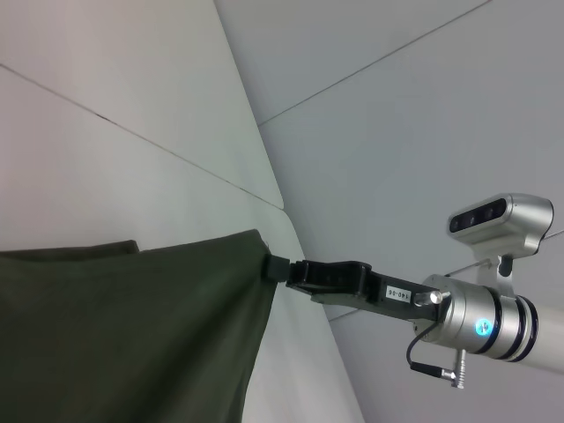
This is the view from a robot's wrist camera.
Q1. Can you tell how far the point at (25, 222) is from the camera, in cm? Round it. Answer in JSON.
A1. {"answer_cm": 35}

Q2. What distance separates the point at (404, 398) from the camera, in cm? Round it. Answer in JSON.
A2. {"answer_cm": 82}

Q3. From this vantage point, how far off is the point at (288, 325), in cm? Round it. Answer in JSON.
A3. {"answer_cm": 69}

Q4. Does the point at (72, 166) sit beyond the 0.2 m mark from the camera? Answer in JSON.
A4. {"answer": true}

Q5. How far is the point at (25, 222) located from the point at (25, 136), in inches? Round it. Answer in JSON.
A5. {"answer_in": 3}

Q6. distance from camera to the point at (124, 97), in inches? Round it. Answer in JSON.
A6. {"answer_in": 22}

